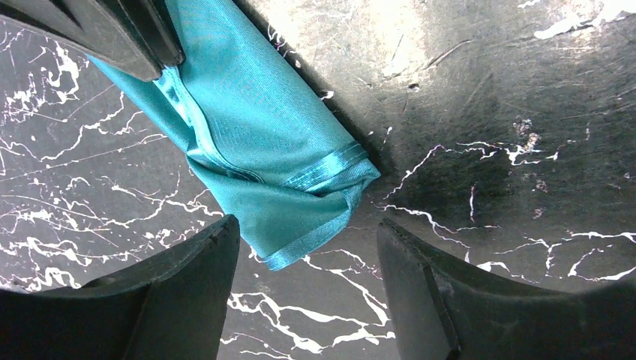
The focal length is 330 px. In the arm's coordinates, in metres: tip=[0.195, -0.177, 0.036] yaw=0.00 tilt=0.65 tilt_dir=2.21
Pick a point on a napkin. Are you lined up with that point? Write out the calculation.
Napkin: at (255, 127)
Going straight down, the gripper lands at: (313, 214)
Offset right in the image ≈ -0.035 m
Offset up in the image ≈ 0.037 m
Image right, in the arm's axes = (cos(yaw), sin(yaw)) = (cos(0.00), sin(0.00)) = (1.000, 0.000)
Image up, in the arm's axes = (-sin(yaw), cos(yaw)) = (0.000, 1.000)
Move = offset right × image right + offset up × image up = -0.035 × (1.000, 0.000) + 0.037 × (0.000, 1.000) = (-0.035, 0.037) m
New position = tip + move = (0.195, -0.177) + (-0.035, 0.037) = (0.160, -0.140) m
Distance to move = √((-0.035)² + 0.037²) = 0.051 m
Lined up (within 0.02 m)? 0.051 ≥ 0.02, so no
